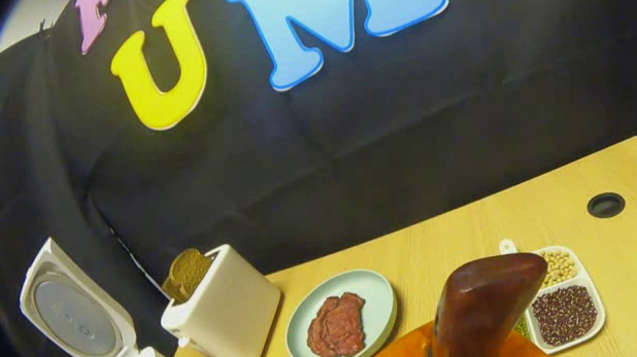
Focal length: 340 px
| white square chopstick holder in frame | yes |
